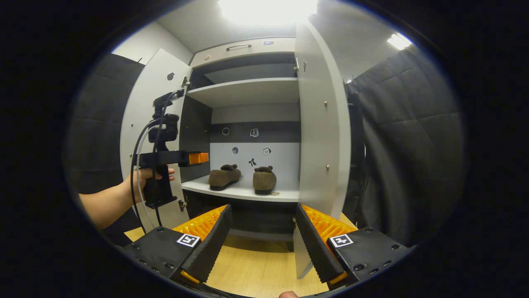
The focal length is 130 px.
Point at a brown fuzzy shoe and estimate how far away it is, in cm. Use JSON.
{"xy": [265, 179], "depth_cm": 42.7}
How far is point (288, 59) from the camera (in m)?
0.43
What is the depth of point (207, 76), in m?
0.56
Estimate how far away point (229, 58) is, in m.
0.42
